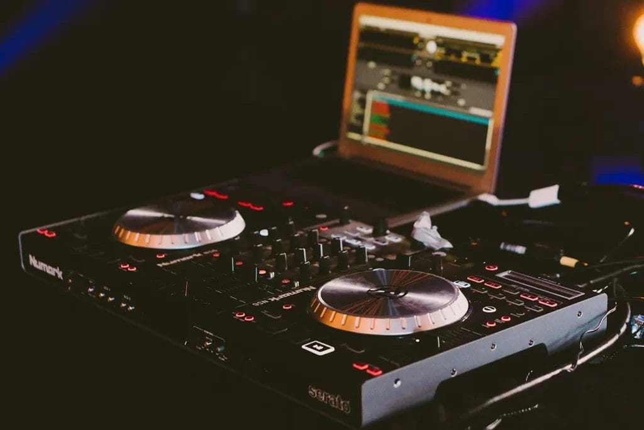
Depth comparison of the laptop screen at pixel x=425, y=90 and the white crumpled paper at pixel x=429, y=233: the farther is the laptop screen.
The depth of the turntable platter at pixel x=388, y=302 is 4 ft.
